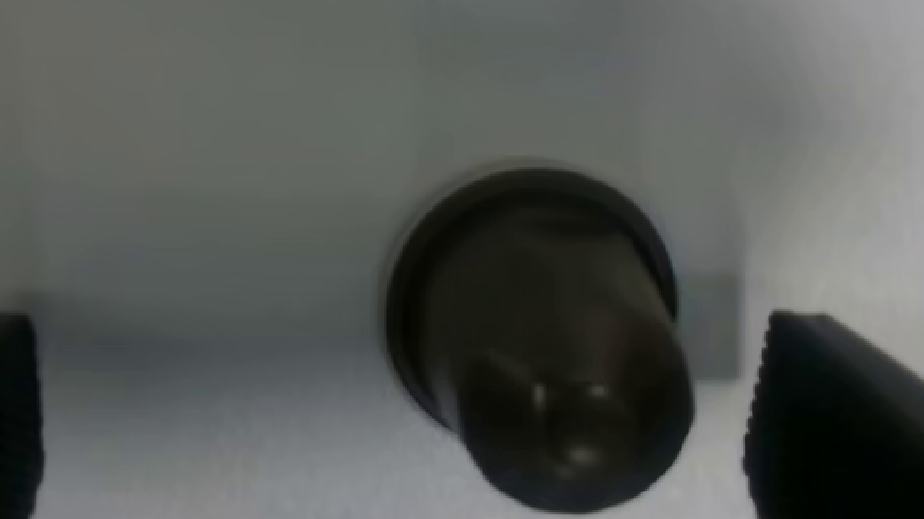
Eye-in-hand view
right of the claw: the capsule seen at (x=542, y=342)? yes
